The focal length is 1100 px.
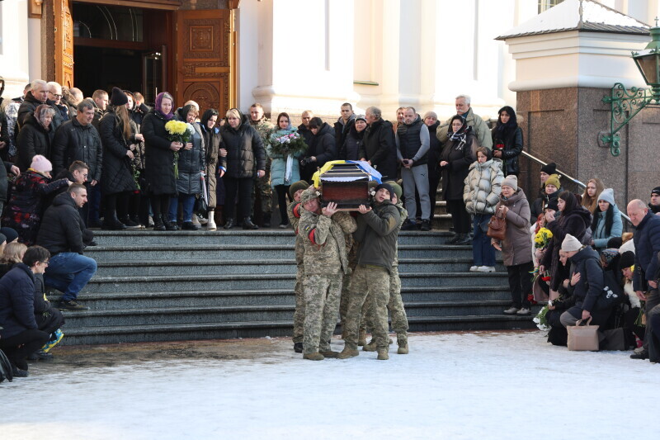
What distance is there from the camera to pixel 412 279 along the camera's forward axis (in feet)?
44.7

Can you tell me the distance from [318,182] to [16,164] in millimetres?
4233

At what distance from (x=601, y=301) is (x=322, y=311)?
3.00 m

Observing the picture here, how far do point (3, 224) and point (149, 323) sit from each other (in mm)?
1889

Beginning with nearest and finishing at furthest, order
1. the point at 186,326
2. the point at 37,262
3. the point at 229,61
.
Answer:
the point at 37,262
the point at 186,326
the point at 229,61

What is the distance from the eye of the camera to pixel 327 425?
24.8ft

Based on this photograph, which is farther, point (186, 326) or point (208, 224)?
point (208, 224)

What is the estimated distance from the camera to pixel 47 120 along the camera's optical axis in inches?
504

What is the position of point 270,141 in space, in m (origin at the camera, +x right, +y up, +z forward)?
(-0.82, 1.07, 15.14)

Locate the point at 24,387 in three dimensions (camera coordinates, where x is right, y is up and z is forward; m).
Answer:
(-2.48, -1.36, 8.97)

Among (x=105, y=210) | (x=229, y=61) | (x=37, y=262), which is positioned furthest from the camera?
(x=229, y=61)

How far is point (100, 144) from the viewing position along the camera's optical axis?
13281 millimetres

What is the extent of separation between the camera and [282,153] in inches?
593

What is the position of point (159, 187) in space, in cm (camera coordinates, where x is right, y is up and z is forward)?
(-208, 39, 1349)

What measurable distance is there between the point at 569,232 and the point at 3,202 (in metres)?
6.28

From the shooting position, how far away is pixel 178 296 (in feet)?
40.0

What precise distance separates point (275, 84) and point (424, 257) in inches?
190

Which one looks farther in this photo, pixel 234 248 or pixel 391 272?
pixel 234 248

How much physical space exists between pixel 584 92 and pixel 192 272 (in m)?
6.08

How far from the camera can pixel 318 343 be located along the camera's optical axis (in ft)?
34.3

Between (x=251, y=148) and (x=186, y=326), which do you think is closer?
(x=186, y=326)

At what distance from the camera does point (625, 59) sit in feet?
50.6

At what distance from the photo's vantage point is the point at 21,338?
9570mm
